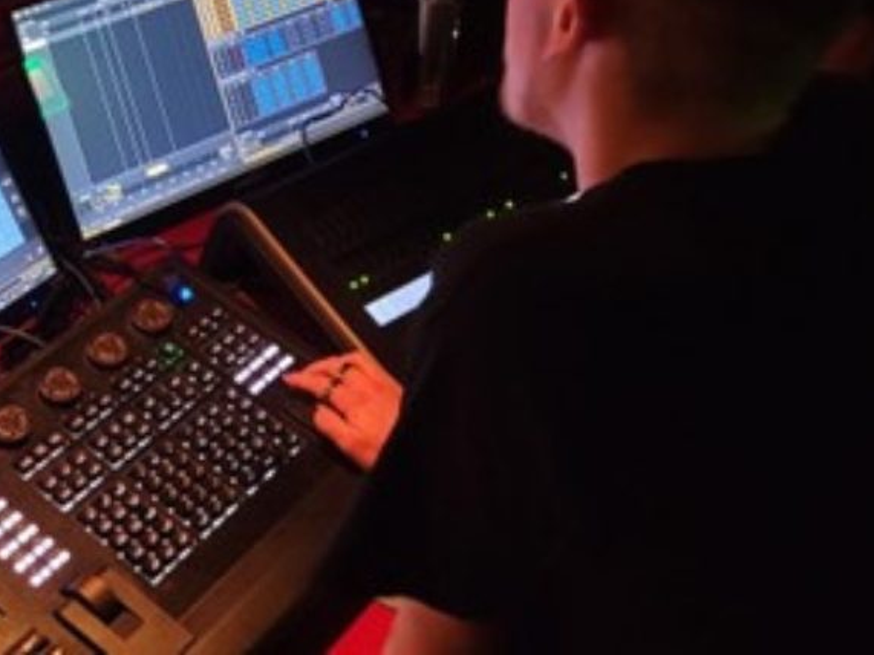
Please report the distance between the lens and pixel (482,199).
2.16 metres
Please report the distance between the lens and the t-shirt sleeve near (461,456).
1.53 metres
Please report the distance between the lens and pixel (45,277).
2.04 metres
